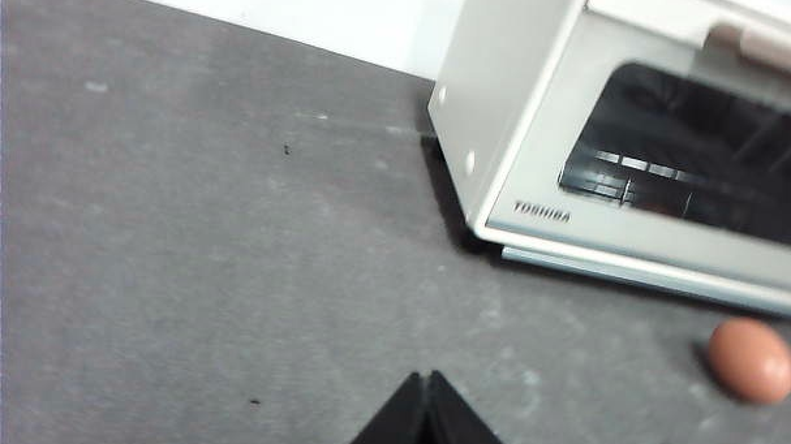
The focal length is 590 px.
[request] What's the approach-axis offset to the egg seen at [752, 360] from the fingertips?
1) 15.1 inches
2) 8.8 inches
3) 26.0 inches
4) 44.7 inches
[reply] 2
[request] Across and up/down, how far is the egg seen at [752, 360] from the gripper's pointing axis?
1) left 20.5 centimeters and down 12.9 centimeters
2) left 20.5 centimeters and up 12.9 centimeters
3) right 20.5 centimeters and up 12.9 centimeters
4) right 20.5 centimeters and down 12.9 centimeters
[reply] 4
